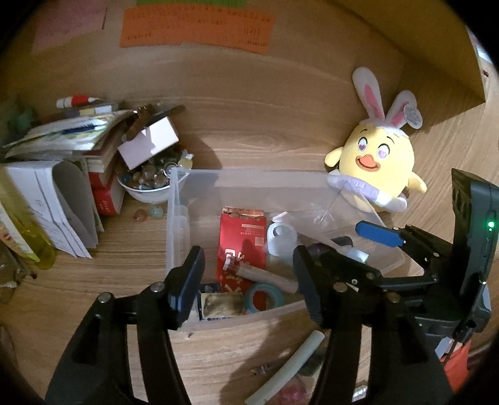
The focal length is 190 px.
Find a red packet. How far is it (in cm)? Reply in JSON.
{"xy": [243, 228], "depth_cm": 22.0}
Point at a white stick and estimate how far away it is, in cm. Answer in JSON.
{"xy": [297, 360], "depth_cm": 13.1}
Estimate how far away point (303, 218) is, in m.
0.294
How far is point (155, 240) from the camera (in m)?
0.214
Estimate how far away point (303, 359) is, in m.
0.131
